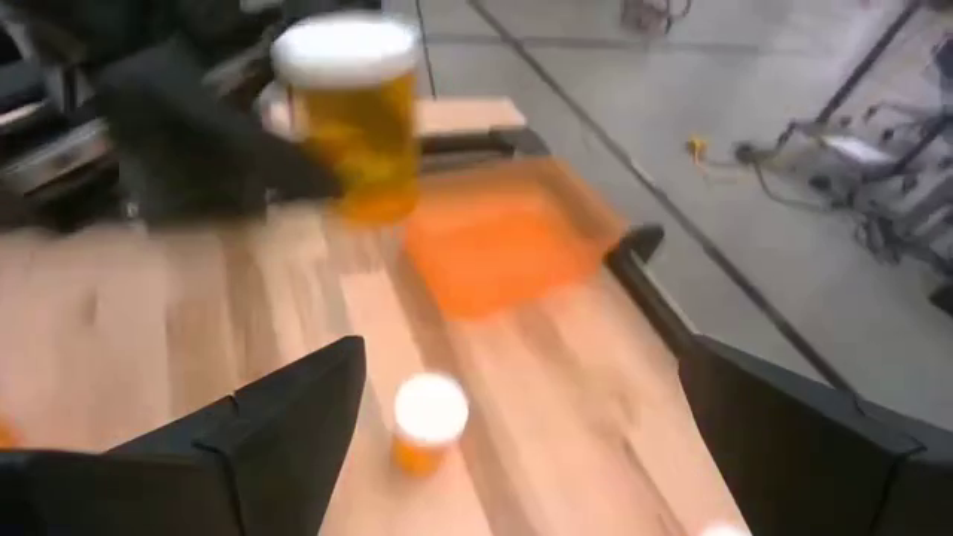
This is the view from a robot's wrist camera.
Tell me how wide the round white cap at (432, 410) is.
[a] 4cm
[b] 8cm
[a] 4cm
What's the camera's distance to the round white cap at (432, 410)?
[a] 54cm
[b] 29cm
[b] 29cm
